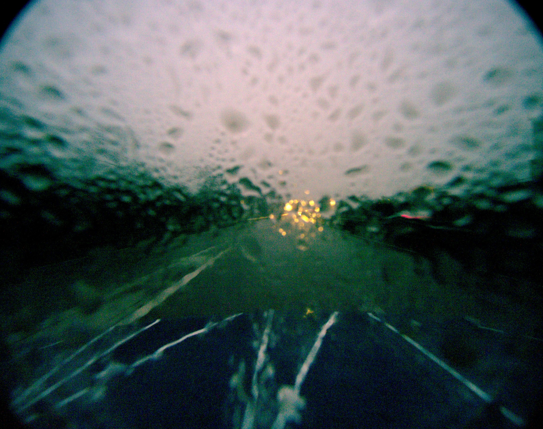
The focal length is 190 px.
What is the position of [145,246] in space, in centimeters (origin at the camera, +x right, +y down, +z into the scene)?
(-748, 175, 1118)

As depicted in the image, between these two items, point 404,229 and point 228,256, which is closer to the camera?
point 228,256

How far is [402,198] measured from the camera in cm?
4342

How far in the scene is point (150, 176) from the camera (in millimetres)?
17297

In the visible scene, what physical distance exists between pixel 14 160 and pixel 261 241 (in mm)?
34826

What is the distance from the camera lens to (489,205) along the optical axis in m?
23.9

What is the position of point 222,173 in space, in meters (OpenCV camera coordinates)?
(-15.21, -12.92, 57.52)

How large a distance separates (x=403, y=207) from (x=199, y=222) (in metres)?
38.9

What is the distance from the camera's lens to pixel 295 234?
14.9 m

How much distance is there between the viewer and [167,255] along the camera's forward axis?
8.40m

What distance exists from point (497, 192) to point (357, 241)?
24180 millimetres

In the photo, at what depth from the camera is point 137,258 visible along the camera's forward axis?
26.1 ft

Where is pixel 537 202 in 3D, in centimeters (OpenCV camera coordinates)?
(2472, -131, 1780)

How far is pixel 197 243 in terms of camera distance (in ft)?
38.3

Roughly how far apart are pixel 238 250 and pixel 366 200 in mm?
58574

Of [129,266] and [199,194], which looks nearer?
[129,266]

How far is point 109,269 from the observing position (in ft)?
20.9

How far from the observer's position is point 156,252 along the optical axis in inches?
358

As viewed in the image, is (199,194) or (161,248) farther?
(199,194)

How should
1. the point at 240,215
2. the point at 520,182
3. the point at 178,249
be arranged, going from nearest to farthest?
1. the point at 178,249
2. the point at 520,182
3. the point at 240,215

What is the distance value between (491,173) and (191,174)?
202 feet

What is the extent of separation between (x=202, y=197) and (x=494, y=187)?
50365 millimetres

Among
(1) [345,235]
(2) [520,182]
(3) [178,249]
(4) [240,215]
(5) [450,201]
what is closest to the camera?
(3) [178,249]
